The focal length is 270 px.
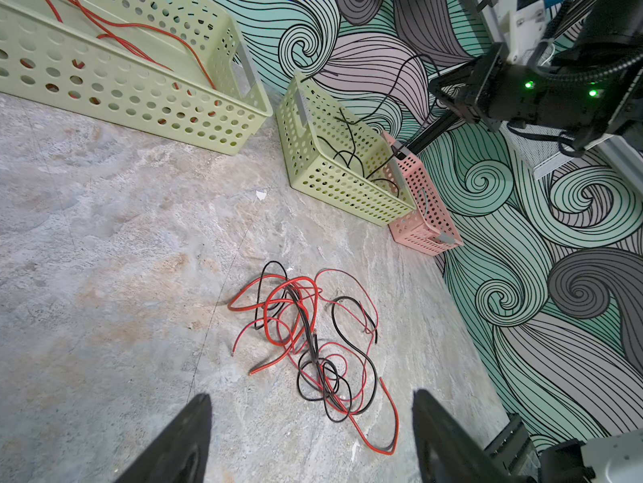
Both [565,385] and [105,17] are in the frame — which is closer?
[105,17]

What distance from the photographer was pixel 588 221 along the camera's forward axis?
0.617 meters

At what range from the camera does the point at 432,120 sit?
2.875 feet

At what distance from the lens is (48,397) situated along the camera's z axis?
15.9 cm

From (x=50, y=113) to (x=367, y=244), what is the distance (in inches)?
18.37

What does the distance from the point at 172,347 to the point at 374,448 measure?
0.249m

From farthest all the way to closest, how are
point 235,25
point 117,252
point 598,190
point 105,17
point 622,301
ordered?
point 598,190 → point 622,301 → point 235,25 → point 105,17 → point 117,252

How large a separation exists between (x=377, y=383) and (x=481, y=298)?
510 millimetres

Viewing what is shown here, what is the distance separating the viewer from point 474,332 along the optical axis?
0.731m

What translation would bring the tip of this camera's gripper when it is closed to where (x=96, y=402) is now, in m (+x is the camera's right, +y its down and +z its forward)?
(-0.147, 0.047, 0.080)

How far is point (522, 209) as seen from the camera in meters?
0.702

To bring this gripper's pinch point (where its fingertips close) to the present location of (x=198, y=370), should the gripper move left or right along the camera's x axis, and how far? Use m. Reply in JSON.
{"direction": "left", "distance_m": 0.101}

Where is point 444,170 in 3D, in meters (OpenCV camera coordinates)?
(0.375, -0.203, 0.855)

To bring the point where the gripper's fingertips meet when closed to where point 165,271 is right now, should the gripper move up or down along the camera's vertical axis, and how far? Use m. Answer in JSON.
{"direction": "up", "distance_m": 0.027}

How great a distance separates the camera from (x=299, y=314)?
0.325 metres

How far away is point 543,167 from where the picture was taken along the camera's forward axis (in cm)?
61.8

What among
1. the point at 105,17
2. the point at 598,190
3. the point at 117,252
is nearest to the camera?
the point at 117,252

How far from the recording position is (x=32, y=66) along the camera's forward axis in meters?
0.214

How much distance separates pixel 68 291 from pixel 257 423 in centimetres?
18.1

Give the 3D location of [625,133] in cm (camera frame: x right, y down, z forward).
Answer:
(29.9, -10.0, 28.3)

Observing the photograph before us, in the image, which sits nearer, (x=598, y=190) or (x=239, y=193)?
(x=239, y=193)

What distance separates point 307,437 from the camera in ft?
0.859

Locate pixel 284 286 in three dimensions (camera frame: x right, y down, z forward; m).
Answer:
(-0.047, 0.052, 0.329)

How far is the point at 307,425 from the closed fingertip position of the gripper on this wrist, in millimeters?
213

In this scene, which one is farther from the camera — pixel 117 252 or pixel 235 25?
pixel 235 25

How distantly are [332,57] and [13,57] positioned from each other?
564 millimetres

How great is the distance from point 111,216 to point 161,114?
121 mm
